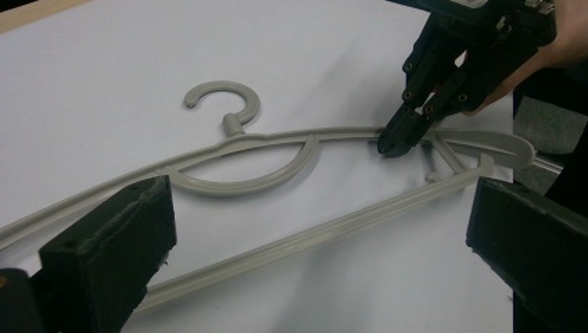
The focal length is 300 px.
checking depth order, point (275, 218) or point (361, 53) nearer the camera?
point (275, 218)

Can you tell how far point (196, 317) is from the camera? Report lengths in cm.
16.2

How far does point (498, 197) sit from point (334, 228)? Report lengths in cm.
13.1

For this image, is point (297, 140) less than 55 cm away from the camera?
Yes.

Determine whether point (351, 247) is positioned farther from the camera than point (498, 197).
Yes.

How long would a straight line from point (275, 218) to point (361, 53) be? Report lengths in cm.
24.2

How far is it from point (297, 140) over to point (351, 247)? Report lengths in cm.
9.8

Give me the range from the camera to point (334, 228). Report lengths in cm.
20.2

